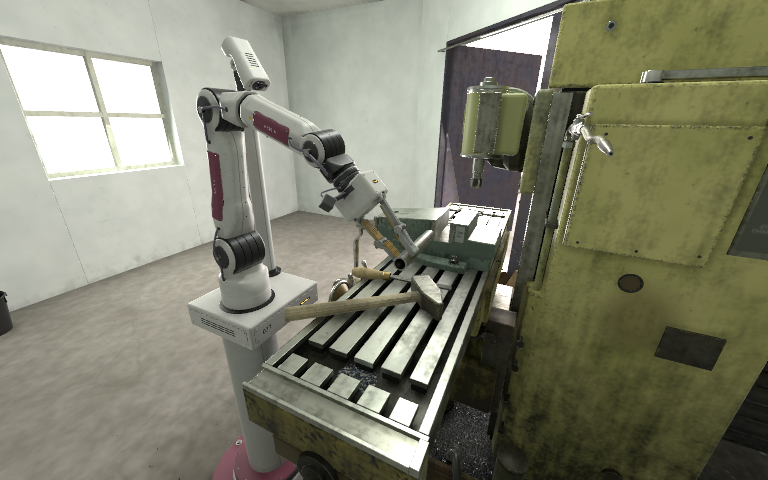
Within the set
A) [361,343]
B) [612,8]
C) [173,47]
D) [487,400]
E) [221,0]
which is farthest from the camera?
[221,0]

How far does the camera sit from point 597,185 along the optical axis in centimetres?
77.2

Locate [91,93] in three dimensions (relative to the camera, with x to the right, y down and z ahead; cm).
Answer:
(-258.7, -129.6, 269.4)

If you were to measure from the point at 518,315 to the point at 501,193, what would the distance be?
125.55 inches

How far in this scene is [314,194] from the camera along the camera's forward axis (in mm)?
4924

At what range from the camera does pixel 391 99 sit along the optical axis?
3887mm

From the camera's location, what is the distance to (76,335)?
2136 mm

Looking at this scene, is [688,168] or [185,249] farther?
[185,249]

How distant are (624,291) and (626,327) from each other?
0.12 meters

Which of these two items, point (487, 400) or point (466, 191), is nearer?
point (487, 400)

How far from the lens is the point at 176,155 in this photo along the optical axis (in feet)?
11.07

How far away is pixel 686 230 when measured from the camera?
0.72 m

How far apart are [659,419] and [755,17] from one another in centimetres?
104.1

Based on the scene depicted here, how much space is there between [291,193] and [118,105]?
7.782 ft

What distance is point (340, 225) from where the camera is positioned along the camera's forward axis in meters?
4.47

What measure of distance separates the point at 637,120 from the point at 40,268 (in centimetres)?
387.1

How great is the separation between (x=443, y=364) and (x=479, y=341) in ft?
1.96

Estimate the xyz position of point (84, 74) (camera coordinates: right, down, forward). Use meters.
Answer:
(-2.589, -1.431, 2.633)

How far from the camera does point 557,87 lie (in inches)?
33.28

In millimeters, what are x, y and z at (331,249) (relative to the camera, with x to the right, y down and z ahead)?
(-626, 113, 3631)

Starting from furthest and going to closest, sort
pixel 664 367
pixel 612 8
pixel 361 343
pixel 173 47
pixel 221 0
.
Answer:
pixel 221 0
pixel 173 47
pixel 664 367
pixel 612 8
pixel 361 343

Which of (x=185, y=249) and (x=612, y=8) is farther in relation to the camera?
(x=185, y=249)

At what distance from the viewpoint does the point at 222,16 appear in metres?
3.47
